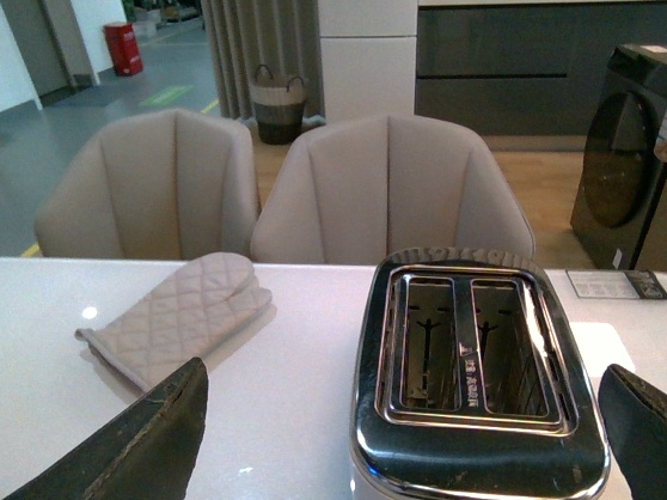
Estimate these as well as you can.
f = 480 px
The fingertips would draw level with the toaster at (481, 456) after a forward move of 0.098 metres.
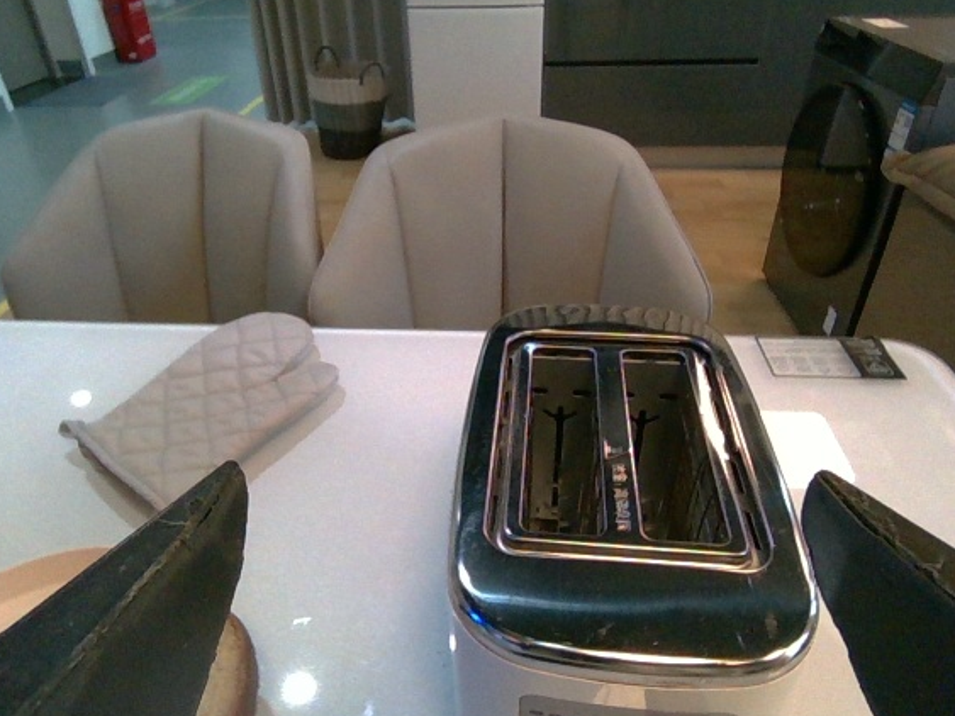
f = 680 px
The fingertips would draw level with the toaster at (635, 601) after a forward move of 0.097 metres.
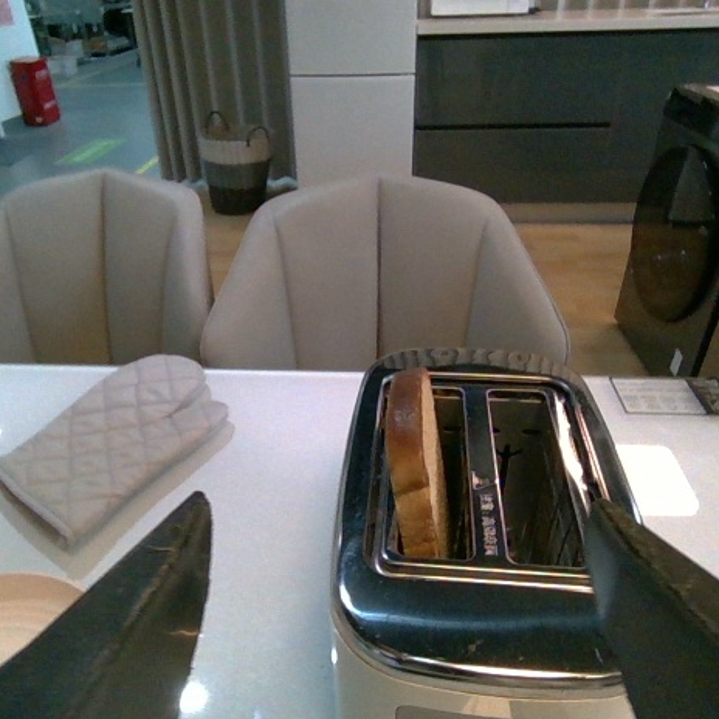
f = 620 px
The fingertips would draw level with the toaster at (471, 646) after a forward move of 0.086 metres.
